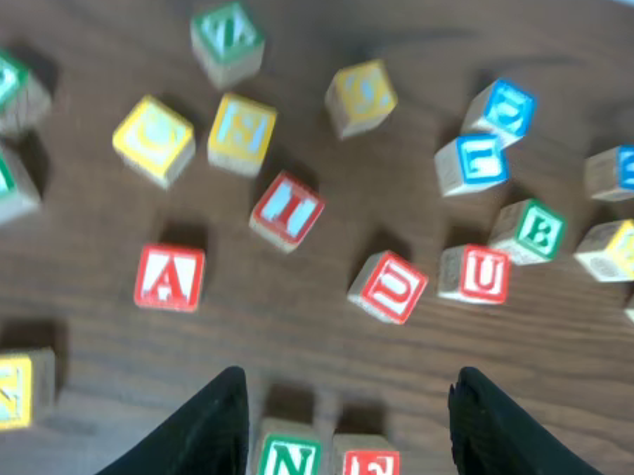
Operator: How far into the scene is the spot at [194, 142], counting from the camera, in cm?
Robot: 25
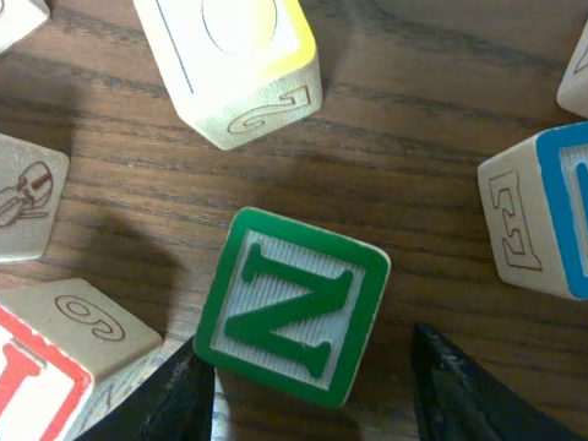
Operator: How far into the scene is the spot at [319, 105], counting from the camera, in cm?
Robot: 10
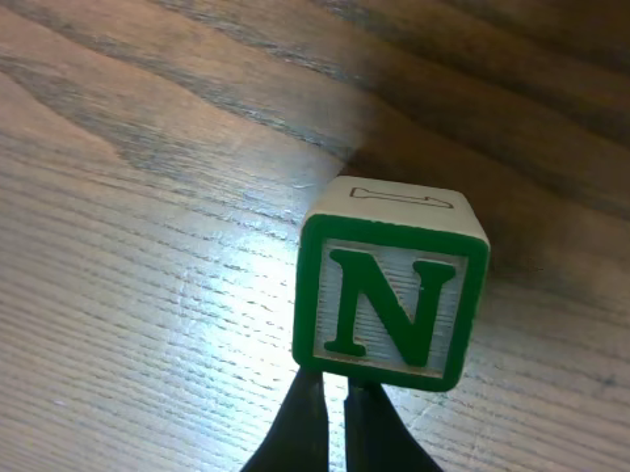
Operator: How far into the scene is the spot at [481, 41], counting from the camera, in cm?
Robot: 8
